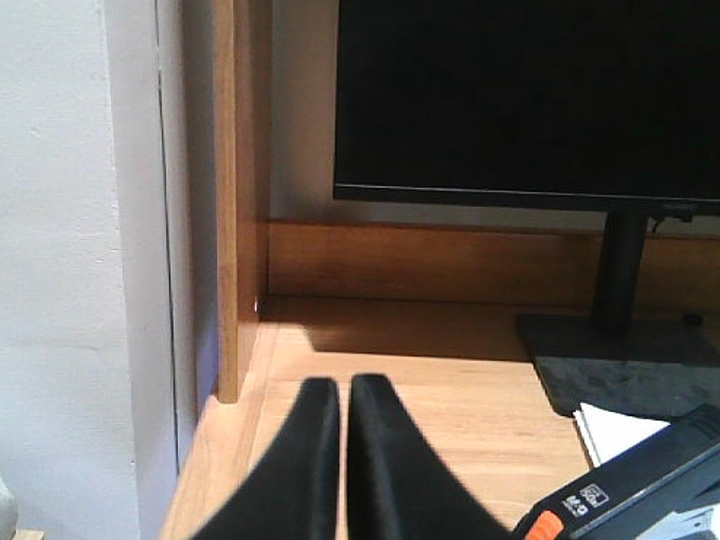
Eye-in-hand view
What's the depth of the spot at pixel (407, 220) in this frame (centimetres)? about 75.8 centimetres
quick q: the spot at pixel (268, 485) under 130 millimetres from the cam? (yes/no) yes
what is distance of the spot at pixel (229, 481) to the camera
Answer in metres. about 0.477 metres
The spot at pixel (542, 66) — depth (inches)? about 20.7 inches
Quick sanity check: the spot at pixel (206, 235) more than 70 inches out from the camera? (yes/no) no
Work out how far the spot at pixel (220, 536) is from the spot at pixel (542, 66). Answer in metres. about 0.508 metres
